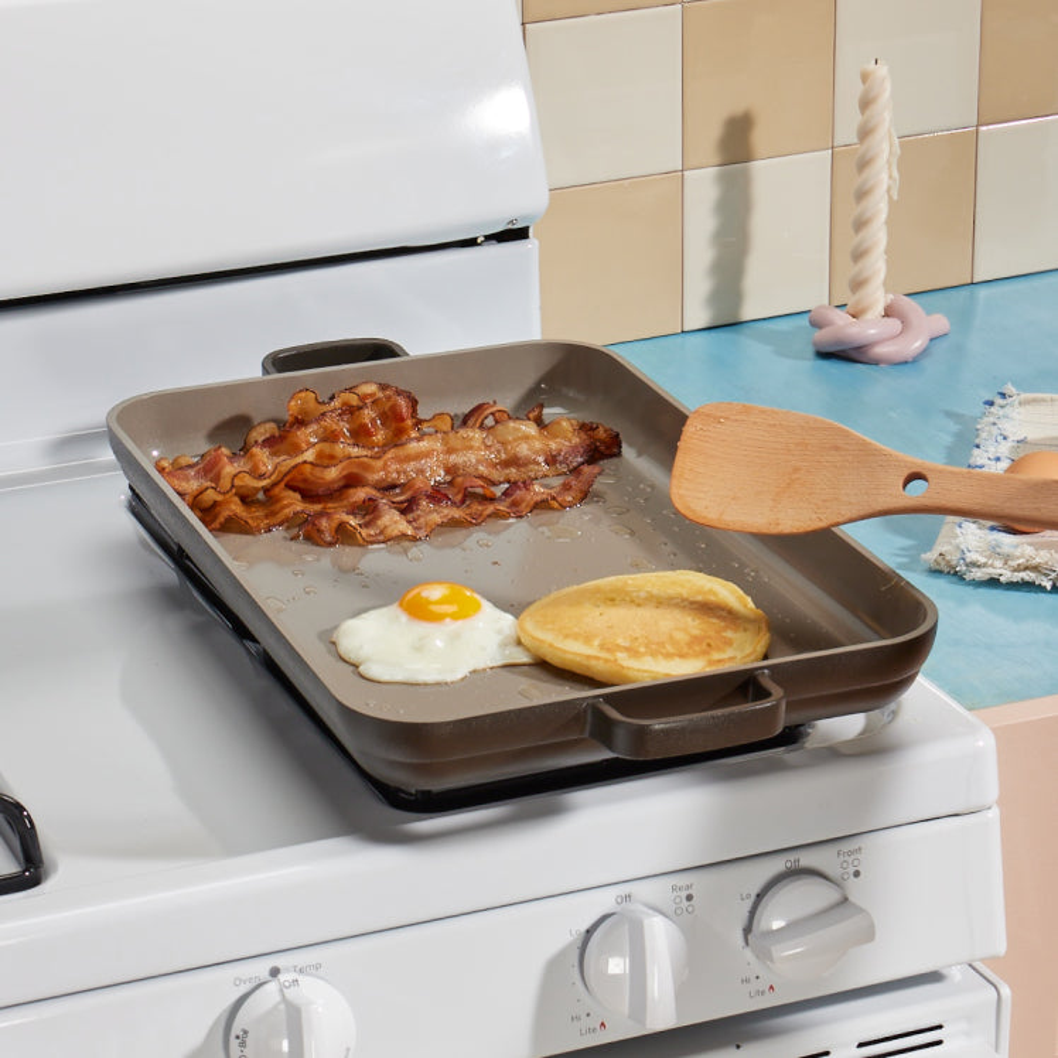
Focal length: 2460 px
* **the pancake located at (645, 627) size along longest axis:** 103 mm
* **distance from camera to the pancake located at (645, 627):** 1019 mm
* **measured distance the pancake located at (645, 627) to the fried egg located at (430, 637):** 91 mm
